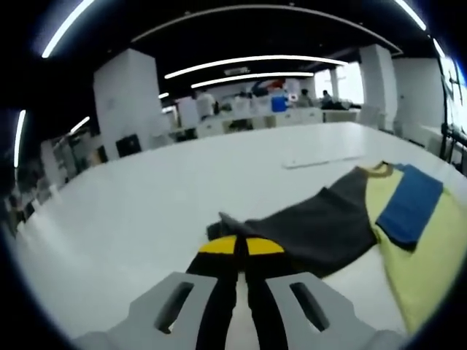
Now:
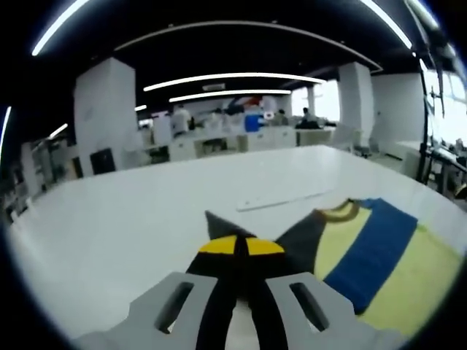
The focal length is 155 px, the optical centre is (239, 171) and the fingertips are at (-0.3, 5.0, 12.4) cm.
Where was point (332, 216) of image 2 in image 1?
[372, 172]
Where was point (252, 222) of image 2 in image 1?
[300, 178]
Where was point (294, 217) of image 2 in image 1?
[338, 173]
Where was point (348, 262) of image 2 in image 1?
[393, 207]
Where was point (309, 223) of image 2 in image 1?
[352, 177]
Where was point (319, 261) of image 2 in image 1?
[369, 204]
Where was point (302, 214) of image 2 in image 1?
[344, 171]
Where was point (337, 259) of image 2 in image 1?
[384, 205]
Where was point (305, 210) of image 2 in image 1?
[346, 168]
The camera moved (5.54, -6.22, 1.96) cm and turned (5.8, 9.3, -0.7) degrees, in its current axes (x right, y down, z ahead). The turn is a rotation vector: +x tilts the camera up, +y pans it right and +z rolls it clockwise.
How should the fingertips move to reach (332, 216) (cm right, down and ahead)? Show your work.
Same point in image 1: (372, 172)
Lens distortion: too large to triangulate
Depth: about 28.3 cm
Right of the camera: about 20.1 cm
Down from the camera: about 10.0 cm
Offset = (right, down, depth) - fingertips = (20.1, 10.0, 28.3) - (-0.3, 5.0, 12.4) = (20.4, 5.0, 15.9) cm
Between the fingers? no
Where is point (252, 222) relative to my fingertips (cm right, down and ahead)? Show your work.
Same point in image 1: (300, 178)
Lens distortion: too large to triangulate
Depth: about 31.8 cm
Right of the camera: about 2.8 cm
Down from the camera: about 11.0 cm
Offset = (right, down, depth) - fingertips = (2.8, 11.0, 31.8) - (-0.3, 5.0, 12.4) = (3.1, 6.0, 19.4) cm
Between the fingers? no
